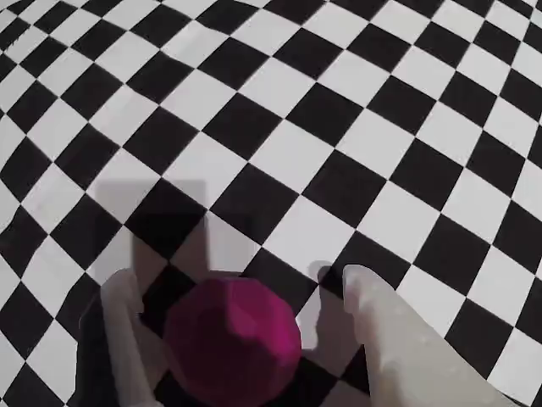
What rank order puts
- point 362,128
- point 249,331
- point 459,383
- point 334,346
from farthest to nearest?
1. point 362,128
2. point 334,346
3. point 249,331
4. point 459,383

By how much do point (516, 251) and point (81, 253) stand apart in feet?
0.46

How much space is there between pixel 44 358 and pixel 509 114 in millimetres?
187

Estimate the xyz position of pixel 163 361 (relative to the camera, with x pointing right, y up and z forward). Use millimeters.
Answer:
(-40, -46, 121)

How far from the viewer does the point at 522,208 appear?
0.14m

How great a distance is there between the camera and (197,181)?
0.14 meters

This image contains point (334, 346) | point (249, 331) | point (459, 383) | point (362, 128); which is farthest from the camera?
point (362, 128)

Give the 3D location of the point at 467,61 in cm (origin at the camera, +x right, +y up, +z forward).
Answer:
(6.6, 5.6, 17.0)

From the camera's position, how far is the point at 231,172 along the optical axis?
146 millimetres

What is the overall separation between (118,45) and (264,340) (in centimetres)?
13.7

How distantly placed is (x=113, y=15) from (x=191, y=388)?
0.528 ft

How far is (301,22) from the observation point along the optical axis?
0.17 m

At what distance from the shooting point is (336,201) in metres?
0.14

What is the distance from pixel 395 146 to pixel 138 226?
0.286ft

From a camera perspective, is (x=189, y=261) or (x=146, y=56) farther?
(x=146, y=56)

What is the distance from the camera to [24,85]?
0.16m

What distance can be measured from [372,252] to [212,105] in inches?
2.89

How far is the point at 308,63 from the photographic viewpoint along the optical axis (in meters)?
0.17

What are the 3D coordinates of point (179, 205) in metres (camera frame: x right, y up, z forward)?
(-0.039, -0.002, 0.141)

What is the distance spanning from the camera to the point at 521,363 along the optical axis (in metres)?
0.12

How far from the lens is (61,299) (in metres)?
0.13

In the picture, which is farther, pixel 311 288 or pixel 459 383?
pixel 311 288

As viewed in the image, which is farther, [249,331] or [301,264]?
[301,264]
